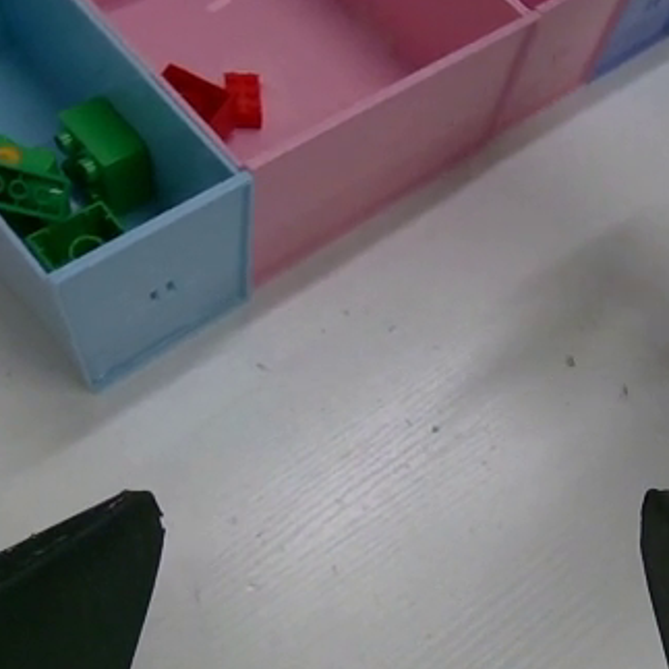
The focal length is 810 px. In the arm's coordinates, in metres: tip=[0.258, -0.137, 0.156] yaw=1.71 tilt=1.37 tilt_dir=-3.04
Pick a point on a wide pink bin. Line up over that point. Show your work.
Wide pink bin: pixel (382, 40)
Where the gripper would land: (331, 662)
Error right in the image ≈ 0.010 m
Error up in the image ≈ 0.300 m
Image right, in the arm's axes = (cos(yaw), sin(yaw)) = (cos(1.71), sin(1.71)) = (-0.139, 0.990)
Image up, in the arm's axes = (-sin(yaw), cos(yaw)) = (-0.990, -0.139)
Move = error right × image right + error up × image up = 0.010 × (-0.139, 0.990) + 0.300 × (-0.990, -0.139) = (-0.298, -0.032) m
Target = tip + move = (0.258, -0.137) + (-0.298, -0.032) = (-0.040, -0.169) m
Distance to move = √((-0.298)² + (-0.032)²) = 0.300 m
Lined up before moving (within 0.02 m)? 0.300 ≥ 0.02, so no
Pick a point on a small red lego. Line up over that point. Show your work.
Small red lego: pixel (243, 85)
Where the gripper would land: (331, 662)
Error right in the image ≈ -0.053 m
Error up in the image ≈ 0.247 m
Image right, in the arm's axes = (cos(yaw), sin(yaw)) = (cos(1.71), sin(1.71)) = (-0.139, 0.990)
Image up, in the arm's axes = (-sin(yaw), cos(yaw)) = (-0.990, -0.139)
Move = error right × image right + error up × image up = -0.053 × (-0.139, 0.990) + 0.247 × (-0.990, -0.139) = (-0.237, -0.087) m
Target = tip + move = (0.258, -0.137) + (-0.237, -0.087) = (0.021, -0.224) m
Distance to move = √((-0.237)² + (-0.087)²) = 0.252 m
Lined up before moving (within 0.02 m)? 0.252 ≥ 0.02, so no
